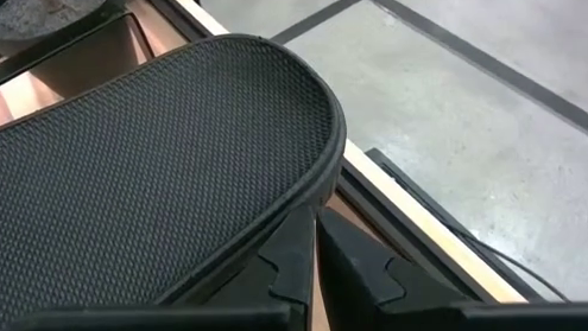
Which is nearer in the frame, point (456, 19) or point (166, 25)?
point (166, 25)

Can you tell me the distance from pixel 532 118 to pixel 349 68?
0.664 m

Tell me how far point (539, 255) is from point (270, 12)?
4.532ft

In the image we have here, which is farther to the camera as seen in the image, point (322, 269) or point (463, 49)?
point (463, 49)

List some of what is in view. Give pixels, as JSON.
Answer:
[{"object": "black slide", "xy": [109, 182]}]

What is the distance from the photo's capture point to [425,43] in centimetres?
156.6

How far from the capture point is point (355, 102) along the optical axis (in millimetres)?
1408

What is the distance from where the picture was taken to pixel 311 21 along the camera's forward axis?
1678 mm

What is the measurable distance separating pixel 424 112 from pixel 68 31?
126.6cm

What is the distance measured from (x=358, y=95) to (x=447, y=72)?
0.360 metres

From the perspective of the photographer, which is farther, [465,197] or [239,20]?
[239,20]

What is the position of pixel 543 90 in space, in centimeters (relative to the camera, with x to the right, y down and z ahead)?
(90.0, -27.1, 140.2)

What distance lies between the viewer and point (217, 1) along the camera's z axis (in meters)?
1.786

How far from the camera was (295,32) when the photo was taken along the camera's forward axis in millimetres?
1648

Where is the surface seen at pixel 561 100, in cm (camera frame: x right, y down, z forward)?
(94.8, -23.3, 137.8)

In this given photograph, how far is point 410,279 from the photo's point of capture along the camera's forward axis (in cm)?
6.6

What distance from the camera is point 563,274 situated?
1.058 m

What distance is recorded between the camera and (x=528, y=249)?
109.9cm
